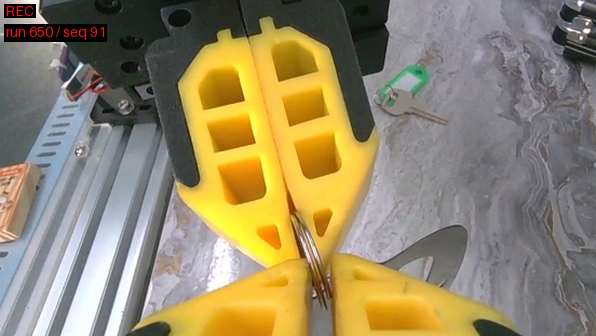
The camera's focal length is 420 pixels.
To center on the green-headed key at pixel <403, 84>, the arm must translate right.
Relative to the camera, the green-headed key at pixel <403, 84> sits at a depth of 35.4 cm.
